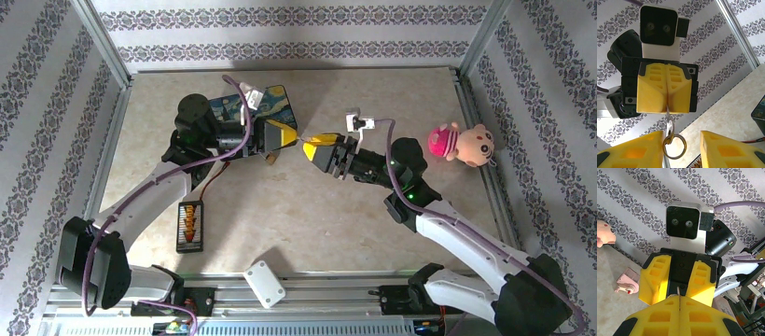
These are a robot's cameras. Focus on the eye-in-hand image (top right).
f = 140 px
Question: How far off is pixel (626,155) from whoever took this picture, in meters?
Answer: 0.066 meters

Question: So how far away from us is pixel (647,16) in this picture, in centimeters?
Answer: 15.3 centimeters

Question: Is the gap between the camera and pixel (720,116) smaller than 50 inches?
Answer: yes

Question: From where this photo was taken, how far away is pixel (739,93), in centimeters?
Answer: 67.5 centimeters

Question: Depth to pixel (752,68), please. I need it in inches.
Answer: 33.5 inches

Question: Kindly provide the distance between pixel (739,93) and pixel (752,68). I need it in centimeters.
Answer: 27.7 centimeters

